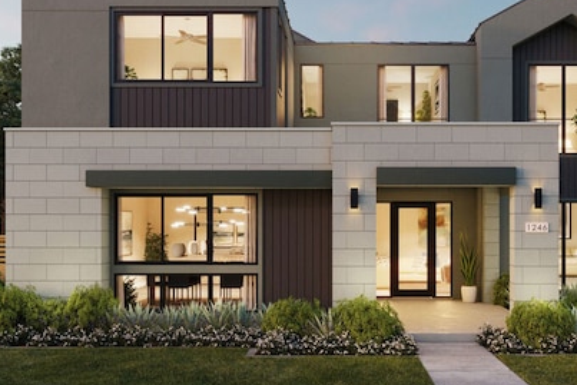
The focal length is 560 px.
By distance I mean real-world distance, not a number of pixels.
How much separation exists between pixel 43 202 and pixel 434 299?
356 inches

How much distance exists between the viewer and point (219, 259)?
39.9 feet

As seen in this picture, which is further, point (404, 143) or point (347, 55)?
point (347, 55)

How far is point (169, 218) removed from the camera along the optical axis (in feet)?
40.2

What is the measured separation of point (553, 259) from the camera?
32.9 ft

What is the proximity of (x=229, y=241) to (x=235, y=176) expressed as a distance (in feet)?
5.48

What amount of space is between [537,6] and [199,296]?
10.9 m

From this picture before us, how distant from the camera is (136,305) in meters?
11.6

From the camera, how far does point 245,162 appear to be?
37.1 ft

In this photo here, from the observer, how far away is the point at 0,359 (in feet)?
31.4

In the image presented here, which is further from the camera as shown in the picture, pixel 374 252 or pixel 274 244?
pixel 274 244

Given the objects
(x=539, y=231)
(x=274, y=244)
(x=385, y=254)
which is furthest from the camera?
(x=385, y=254)

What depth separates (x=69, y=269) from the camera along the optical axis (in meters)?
11.4

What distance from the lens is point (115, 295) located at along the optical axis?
12.2 metres

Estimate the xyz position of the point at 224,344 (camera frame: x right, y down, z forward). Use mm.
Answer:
(-1095, 2626, 10152)

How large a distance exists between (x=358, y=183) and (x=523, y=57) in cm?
699

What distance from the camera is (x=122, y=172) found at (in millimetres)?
11279

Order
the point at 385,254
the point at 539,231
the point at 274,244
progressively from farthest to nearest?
the point at 385,254, the point at 274,244, the point at 539,231

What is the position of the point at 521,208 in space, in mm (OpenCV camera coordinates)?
(4361, 299, 10148)

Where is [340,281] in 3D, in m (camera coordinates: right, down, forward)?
(0.96, 1.62, 10.38)

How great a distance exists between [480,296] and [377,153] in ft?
17.7

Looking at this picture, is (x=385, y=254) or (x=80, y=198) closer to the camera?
(x=80, y=198)

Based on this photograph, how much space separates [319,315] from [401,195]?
5085 millimetres
